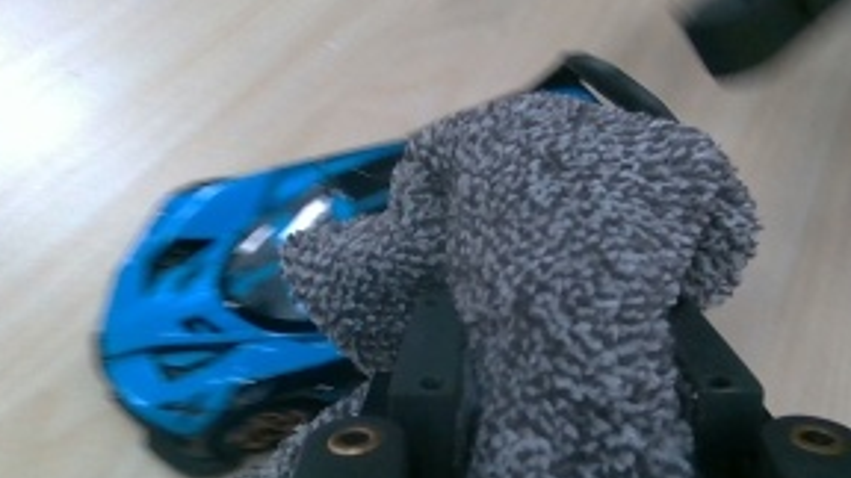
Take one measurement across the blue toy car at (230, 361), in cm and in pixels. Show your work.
True span ≈ 7.5 cm
Edges: (210, 474), (264, 172)
Span in the image = √((264 − 210)² + (474 − 172)²) = 307 px
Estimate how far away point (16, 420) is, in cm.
15.4
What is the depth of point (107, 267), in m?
0.179
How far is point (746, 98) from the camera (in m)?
0.230
